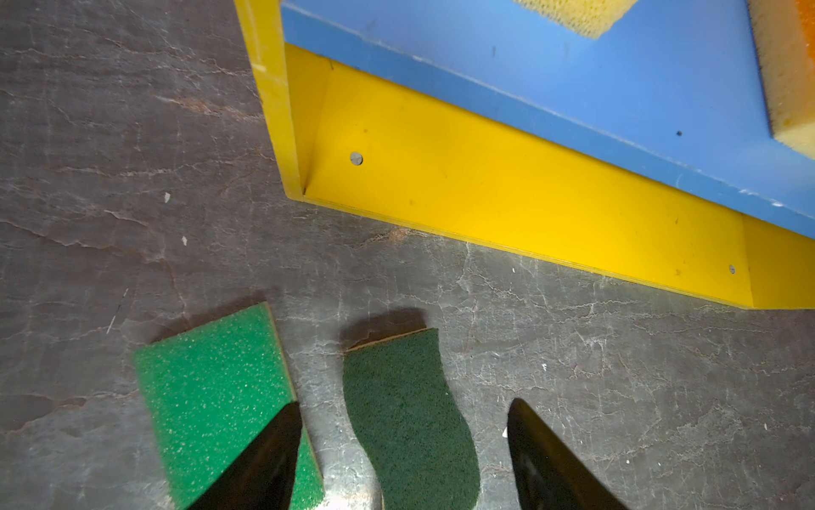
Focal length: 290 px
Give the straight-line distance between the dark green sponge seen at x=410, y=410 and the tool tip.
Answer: Approx. 3.9 inches.
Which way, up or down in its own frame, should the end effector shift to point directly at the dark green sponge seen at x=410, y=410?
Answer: Down.
